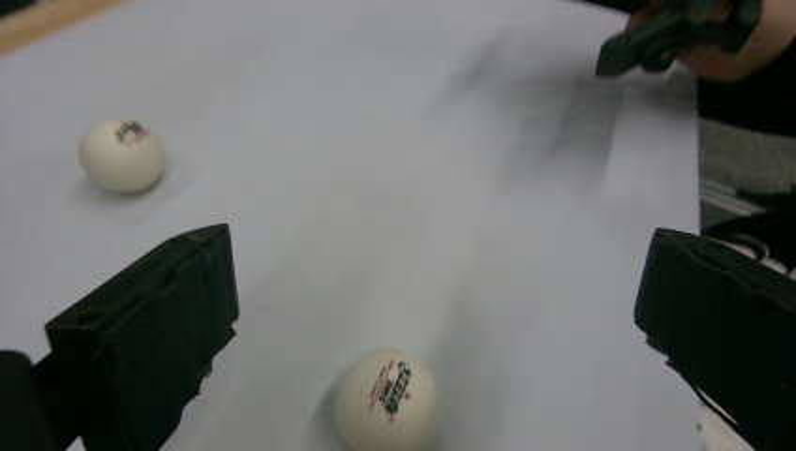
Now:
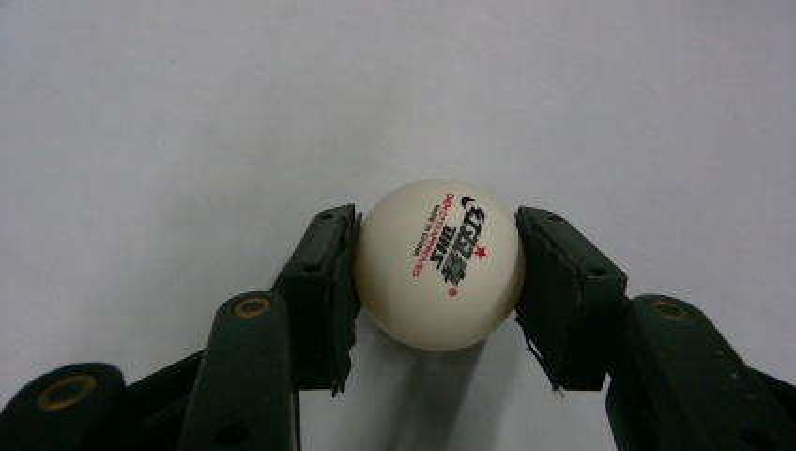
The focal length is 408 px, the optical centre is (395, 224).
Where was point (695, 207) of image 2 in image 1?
[601, 378]
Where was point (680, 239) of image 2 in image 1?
[589, 402]
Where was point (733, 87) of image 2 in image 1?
[626, 290]
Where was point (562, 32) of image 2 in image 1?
[507, 247]
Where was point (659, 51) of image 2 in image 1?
[574, 262]
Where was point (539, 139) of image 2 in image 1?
[489, 322]
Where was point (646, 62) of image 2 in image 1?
[565, 270]
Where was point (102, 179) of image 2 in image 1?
hidden
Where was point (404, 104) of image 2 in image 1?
[397, 293]
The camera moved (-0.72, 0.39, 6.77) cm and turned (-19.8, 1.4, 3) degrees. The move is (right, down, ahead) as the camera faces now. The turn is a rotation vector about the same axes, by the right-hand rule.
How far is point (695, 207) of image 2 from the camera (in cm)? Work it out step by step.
Same point in image 1: (601, 378)
Lens distortion: small
Without the rotation = (601, 378) rotated by (19.8, -1.4, -3) degrees = (580, 220)
Shift in x = 580 - 695 = -115 px
Pixels from centre = 580 - 395 = 185 px
Depth = (focal length * move right - pixels from centre * move ahead) / shift = (408 * (-0.72) - 185 * 6.77) / (-115) = (-293.76 - 1252.45) / (-115) = -1546.21 / (-115) = 13.4 cm
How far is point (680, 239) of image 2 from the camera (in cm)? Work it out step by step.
Same point in image 1: (589, 402)
Lens distortion: small
Without the rotation = (589, 402) rotated by (19.8, -1.4, -3) degrees = (567, 241)
Shift in x = 567 - 680 = -113 px
Pixels from centre = 567 - 395 = 172 px
Depth = (focal length * move right - pixels from centre * move ahead) / shift = (408 * (-0.72) - 172 * 6.77) / (-113) = (-293.76 - 1164.44) / (-113) = -1458.2 / (-113) = 12.9 cm
